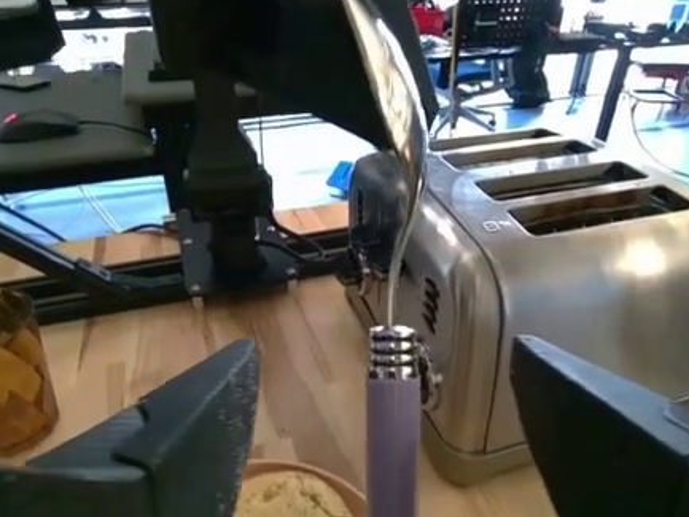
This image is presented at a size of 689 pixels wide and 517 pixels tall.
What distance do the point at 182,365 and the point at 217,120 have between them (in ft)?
0.81

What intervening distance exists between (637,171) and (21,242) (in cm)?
57.3

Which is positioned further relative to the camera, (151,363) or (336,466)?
(151,363)

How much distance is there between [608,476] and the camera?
0.243 feet

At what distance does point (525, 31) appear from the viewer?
249.7 cm

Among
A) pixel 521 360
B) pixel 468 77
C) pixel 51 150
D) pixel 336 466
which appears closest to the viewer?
pixel 521 360

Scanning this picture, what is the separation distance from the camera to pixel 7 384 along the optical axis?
384mm

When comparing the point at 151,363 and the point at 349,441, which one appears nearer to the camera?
the point at 349,441

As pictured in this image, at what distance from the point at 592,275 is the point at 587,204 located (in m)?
0.08

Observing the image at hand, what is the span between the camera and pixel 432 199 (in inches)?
15.37

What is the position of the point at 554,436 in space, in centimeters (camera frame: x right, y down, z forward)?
(3.6, 3.1, 8.8)

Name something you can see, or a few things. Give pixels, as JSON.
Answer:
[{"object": "small metal spoon", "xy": [390, 285]}]

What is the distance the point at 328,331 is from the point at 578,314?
0.908 feet

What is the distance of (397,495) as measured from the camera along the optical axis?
0.336 ft

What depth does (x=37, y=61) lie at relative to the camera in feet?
0.48

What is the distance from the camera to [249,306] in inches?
23.27

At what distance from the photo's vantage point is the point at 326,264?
0.64m

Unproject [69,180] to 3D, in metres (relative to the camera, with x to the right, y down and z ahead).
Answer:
(-0.458, -0.129, 0.850)
